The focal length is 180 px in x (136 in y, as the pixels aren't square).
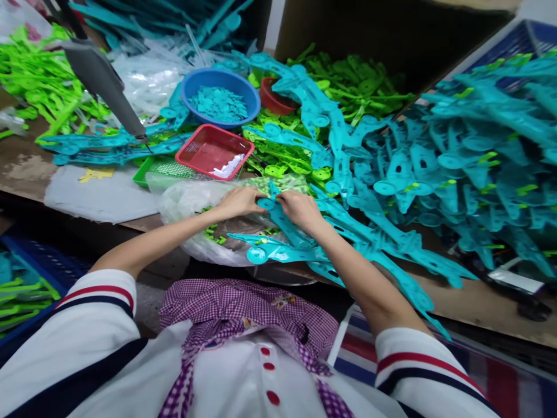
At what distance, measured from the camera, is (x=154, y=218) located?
38.0cm

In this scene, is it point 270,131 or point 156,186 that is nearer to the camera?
point 156,186

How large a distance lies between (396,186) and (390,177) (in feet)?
0.105

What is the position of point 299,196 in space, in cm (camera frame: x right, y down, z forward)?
(3.9, -3.1, 36.7)

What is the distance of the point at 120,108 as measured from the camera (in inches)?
10.19

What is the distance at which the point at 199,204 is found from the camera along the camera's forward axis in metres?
0.332

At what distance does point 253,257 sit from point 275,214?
5.66 inches

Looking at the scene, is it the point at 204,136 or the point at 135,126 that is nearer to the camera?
the point at 135,126

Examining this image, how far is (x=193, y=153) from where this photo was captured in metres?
0.446

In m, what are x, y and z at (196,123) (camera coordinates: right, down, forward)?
(-0.222, -0.309, 0.469)

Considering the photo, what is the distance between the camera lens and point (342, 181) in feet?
1.677

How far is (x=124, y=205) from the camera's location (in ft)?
1.234

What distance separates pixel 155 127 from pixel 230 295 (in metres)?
0.591

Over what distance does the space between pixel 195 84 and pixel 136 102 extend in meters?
0.202

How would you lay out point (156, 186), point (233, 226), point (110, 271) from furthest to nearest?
point (233, 226), point (156, 186), point (110, 271)

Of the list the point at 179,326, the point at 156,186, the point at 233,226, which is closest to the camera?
the point at 179,326

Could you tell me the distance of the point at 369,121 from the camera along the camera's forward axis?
1.962ft

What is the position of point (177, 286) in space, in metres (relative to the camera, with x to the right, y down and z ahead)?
(-0.284, 0.290, 0.466)

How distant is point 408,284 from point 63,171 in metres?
0.888

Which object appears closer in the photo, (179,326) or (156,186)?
(179,326)

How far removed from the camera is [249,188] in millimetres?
368

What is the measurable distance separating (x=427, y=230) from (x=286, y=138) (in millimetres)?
508

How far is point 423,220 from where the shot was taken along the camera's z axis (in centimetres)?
51.8
